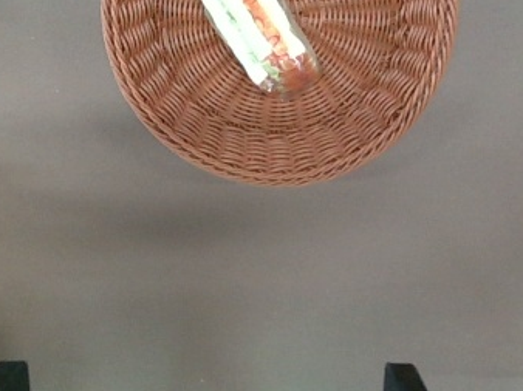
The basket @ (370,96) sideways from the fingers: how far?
Right by 119 mm.

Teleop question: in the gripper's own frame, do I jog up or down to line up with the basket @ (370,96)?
Up.

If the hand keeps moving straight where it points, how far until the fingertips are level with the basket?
403 mm.

